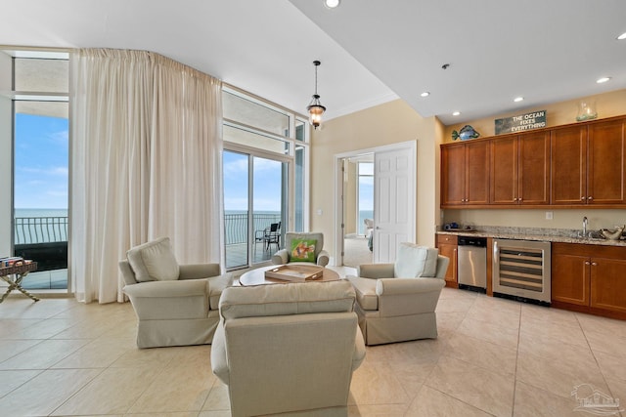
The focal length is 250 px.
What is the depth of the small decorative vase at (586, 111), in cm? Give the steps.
Edges: (576, 116), (597, 116)
Physical size ≈ 29.3 cm
Size in pixels = 597 − 576 = 21 px
Depth = focal length × physical size / size in pixels = 250 × 29.3 / 21 = 348.8 cm
